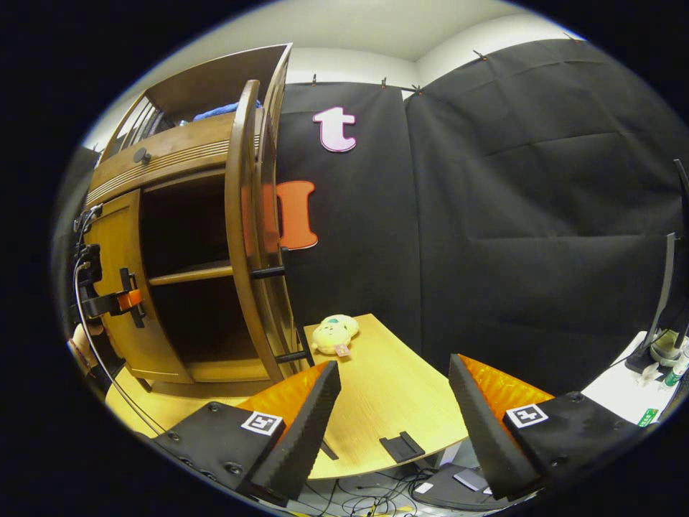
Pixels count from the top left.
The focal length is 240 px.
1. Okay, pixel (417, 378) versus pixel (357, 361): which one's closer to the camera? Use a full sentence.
Measured from the camera, the closer of pixel (417, 378) and pixel (357, 361) is pixel (417, 378).
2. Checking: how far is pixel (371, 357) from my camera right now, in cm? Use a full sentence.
The range from the camera to pixel (371, 357) is 68.7 centimetres.
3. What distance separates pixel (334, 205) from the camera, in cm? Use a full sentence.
The z-distance from the camera to pixel (334, 205) is 103.6 centimetres.
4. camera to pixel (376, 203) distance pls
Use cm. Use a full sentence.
Pixel (376, 203) sits 105.7 centimetres from the camera.
